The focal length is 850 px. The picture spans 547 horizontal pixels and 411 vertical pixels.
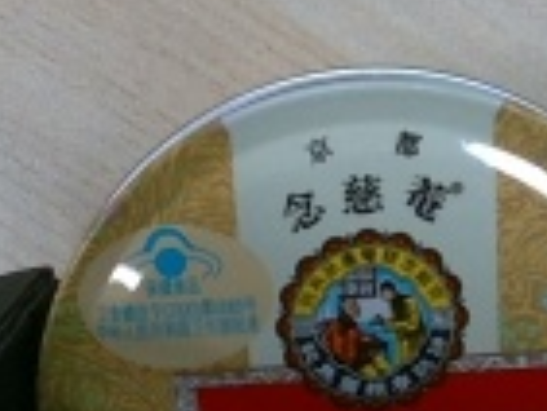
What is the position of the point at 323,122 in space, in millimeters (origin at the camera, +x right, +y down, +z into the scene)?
(4, -7, 69)

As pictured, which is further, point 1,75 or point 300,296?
point 1,75

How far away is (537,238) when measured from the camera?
0.068 metres

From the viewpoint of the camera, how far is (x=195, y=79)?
103 millimetres

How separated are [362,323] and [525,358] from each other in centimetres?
1.4

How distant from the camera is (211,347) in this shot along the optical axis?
0.071m

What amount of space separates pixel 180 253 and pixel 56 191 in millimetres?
41

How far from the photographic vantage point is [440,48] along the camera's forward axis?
0.101 meters

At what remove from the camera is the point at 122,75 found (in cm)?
10.3

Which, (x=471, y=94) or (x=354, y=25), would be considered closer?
(x=471, y=94)

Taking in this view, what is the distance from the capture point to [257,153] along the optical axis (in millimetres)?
69

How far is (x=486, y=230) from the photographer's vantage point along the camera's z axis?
6.8cm

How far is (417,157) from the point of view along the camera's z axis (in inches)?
2.68

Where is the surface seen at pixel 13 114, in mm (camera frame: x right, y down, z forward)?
(-32, -11, 105)

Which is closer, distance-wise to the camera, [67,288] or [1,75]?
[67,288]

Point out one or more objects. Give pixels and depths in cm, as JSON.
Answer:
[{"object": "round candy tin", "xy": [382, 389], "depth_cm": 7.1}]

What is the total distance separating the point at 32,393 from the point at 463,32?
0.063 m
